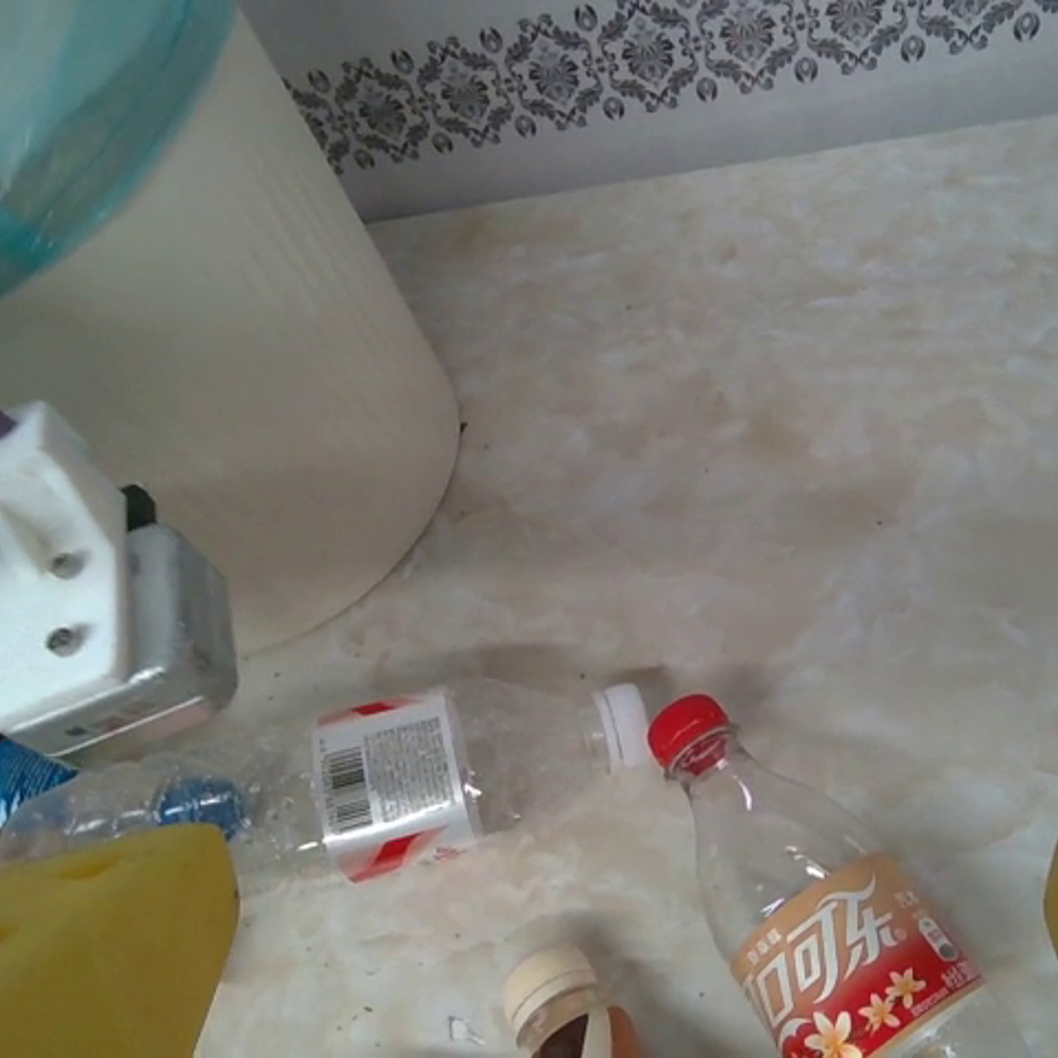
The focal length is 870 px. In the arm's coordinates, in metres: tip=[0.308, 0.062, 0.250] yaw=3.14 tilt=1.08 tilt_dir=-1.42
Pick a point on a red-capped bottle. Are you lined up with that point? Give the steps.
Red-capped bottle: at (814, 929)
Going straight down, the gripper lands at: (824, 1027)
Error right in the image ~ 0.000 m
Error up in the image ~ 0.024 m
Image right, in the arm's axes = (cos(yaw), sin(yaw)) = (cos(3.14), sin(3.14)) = (-1.000, 0.002)
Image up, in the arm's axes = (-sin(yaw), cos(yaw)) = (-0.002, -1.000)
Move = error right * image right + error up * image up = 0.000 * (-1.000, 0.002) + 0.024 * (-0.002, -1.000) = (0.000, -0.024) m
Goal = tip + move = (0.308, 0.062) + (0.000, -0.024) = (0.308, 0.038) m
Distance to move = sqrt(0.000**2 + (-0.024)**2) = 0.024 m
Lined up (within 0.02 m)? 0.024 >= 0.02, so no
